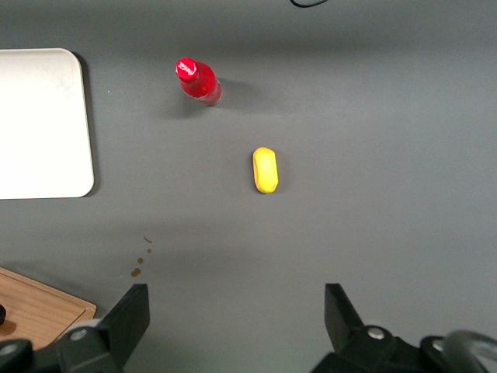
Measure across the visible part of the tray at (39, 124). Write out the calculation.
Physical size ≈ 27.1 cm
Opposite edges: (43, 49), (47, 197)
Size in pixels = √((47 − 43)² + (197 − 49)²) = 148 px
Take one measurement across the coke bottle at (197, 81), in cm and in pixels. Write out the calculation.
Physical size ≈ 4.8 cm
Opposite edges: (191, 96), (205, 64)
Size in pixels = √((205 − 191)² + (96 − 64)²) = 35 px
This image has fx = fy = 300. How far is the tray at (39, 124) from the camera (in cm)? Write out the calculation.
Distance = focal length × physical size / size in pixels = 300 × 27.1 / 148 = 54.9 cm
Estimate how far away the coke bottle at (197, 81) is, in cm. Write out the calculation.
Distance = focal length × physical size / size in pixels = 300 × 4.8 / 35 = 41.1 cm
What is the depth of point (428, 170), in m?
0.57
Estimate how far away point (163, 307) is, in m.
0.61
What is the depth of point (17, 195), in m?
0.57
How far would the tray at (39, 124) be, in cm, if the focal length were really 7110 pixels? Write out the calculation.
Distance = focal length × physical size / size in pixels = 7110 × 27.1 / 148 = 1301.9 cm
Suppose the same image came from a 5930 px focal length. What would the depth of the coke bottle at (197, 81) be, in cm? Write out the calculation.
Distance = focal length × physical size / size in pixels = 5930 × 4.8 / 35 = 813.3 cm
